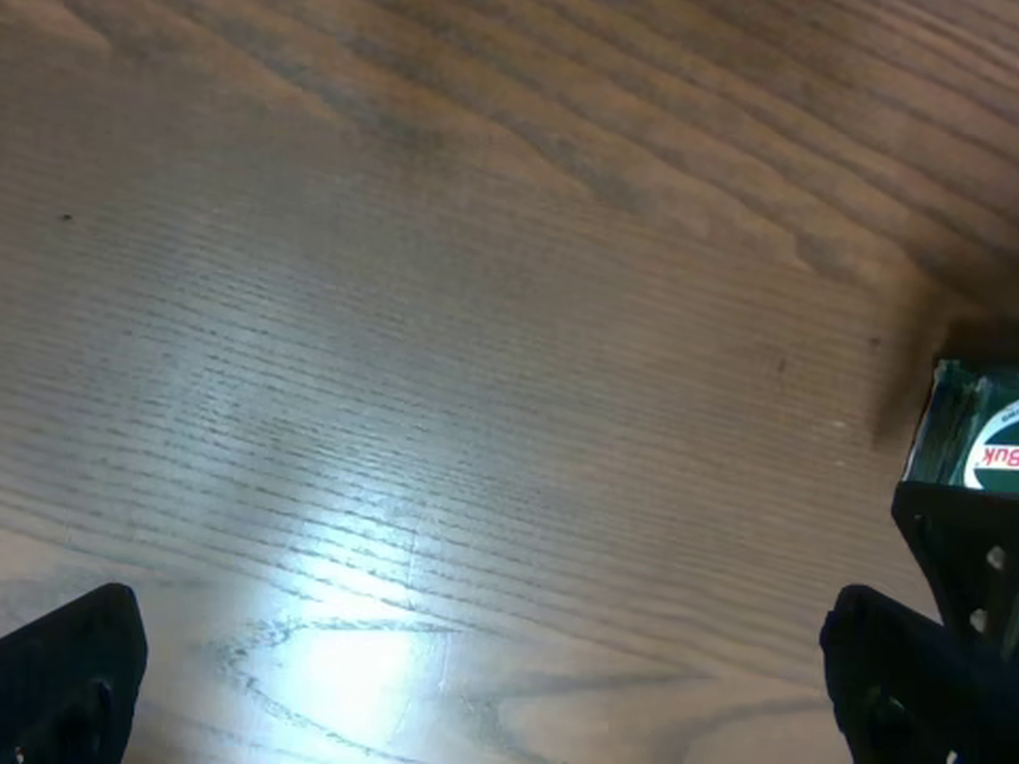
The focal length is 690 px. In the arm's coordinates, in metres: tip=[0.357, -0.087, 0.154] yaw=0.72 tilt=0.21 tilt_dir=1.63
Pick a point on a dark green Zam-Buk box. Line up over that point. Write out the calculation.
Dark green Zam-Buk box: at (1013, 430)
Spot straight below the gripper: (416, 346)
Gap right in the image: about 0.222 m
Gap up in the image: about -0.029 m
Image right, in the arm's axes = (cos(yaw), sin(yaw)) = (cos(0.72), sin(0.72)) = (0.752, 0.659)
Image up, in the arm's axes = (-sin(yaw), cos(yaw)) = (-0.659, 0.752)
Move = gap right * image right + gap up * image up = 0.222 * (0.752, 0.659) + (-0.029) * (-0.659, 0.752) = (0.186, 0.124) m
Target = tip + move = (0.357, -0.087) + (0.186, 0.124) = (0.543, 0.037) m
Distance to move = sqrt(0.186^2 + 0.124^2) = 0.224 m
Lined up before the move (within 0.02 m)? 0.224 >= 0.02, so no
